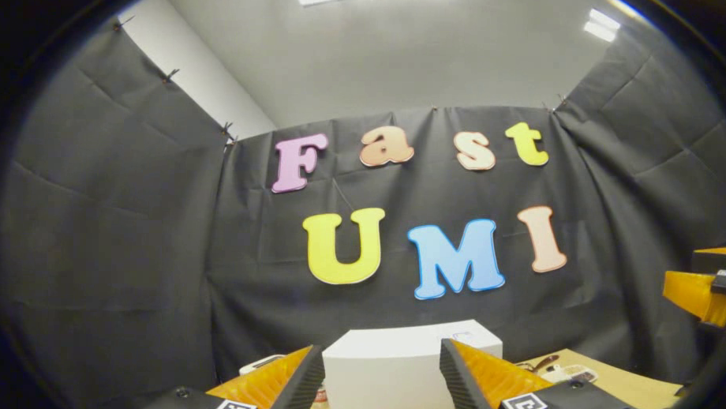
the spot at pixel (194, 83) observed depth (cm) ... 166.3
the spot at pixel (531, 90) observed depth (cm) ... 218.8
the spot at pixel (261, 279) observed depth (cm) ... 98.2
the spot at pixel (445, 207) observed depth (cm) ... 101.8
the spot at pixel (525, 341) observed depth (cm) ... 68.5
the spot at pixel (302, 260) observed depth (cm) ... 100.5
